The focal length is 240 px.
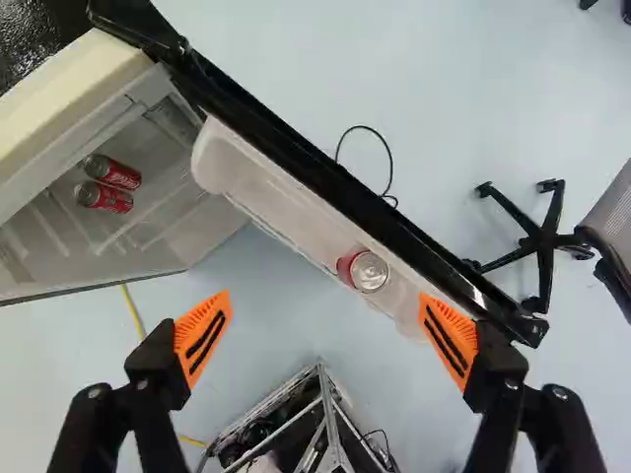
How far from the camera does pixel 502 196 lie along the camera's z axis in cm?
100.1

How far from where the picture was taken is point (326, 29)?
41.62 inches

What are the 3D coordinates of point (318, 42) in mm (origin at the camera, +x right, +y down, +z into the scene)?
(-27, -929, 1052)

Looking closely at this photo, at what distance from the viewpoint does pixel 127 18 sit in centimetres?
19.8

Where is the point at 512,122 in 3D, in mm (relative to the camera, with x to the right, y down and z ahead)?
(932, -622, 1150)

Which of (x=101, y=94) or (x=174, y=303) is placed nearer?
(x=101, y=94)

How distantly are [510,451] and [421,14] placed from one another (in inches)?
64.28

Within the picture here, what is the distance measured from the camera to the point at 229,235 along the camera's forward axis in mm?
953

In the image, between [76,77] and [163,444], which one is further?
[76,77]

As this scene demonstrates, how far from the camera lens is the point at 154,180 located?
1.921ft

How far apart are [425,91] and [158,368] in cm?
138.6

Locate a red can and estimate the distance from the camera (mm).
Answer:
(370, 271), 302 mm

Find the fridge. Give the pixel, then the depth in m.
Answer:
[69, 110], 0.207 m

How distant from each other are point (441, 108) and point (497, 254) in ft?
2.456

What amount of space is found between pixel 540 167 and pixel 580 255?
1.607 ft

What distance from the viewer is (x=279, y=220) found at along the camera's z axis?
0.382 meters

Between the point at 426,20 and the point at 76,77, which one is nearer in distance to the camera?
the point at 76,77

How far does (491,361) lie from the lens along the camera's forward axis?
0.112 m

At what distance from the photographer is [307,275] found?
1.023 meters
